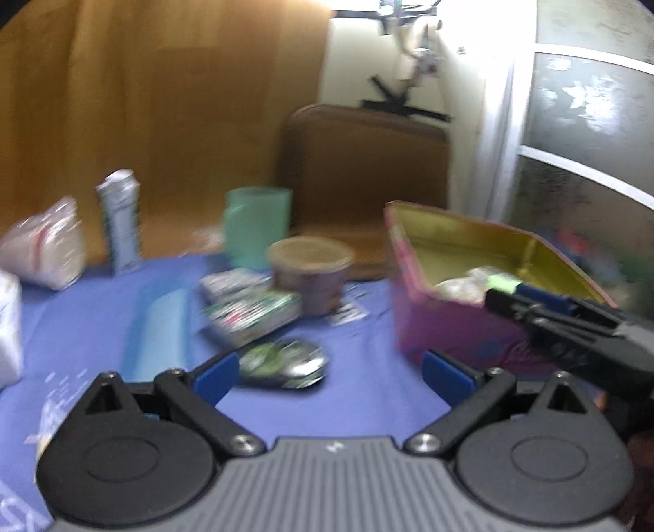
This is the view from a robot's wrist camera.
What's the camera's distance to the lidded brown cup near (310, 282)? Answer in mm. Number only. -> 285
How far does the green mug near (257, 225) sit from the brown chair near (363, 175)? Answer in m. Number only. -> 0.224
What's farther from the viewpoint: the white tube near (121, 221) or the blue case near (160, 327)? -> white tube
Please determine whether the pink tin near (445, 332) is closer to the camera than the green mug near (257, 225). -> Yes
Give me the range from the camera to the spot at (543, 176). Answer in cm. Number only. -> 52.5
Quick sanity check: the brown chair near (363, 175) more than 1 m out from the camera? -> No
